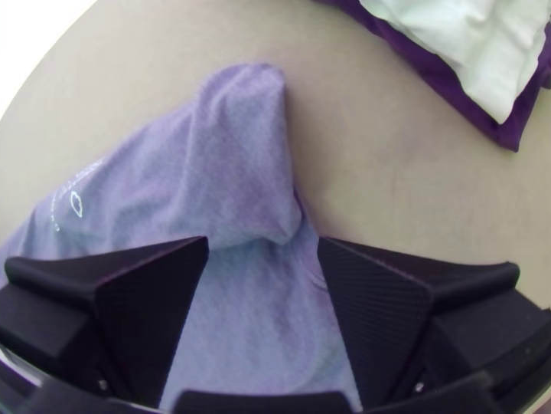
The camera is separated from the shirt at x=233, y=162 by 13.1 centimetres.
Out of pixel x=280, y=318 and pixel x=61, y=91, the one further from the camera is pixel x=61, y=91.
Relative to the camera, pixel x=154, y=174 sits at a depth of 15.1 centimetres.
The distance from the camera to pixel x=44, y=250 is 20.5 centimetres.
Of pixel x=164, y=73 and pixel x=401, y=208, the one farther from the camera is pixel x=164, y=73.
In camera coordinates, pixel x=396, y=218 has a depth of 15.7 centimetres.
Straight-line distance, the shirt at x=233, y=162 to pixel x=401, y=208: 10.9 centimetres.
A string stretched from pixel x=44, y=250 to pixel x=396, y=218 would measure 33.9 centimetres.
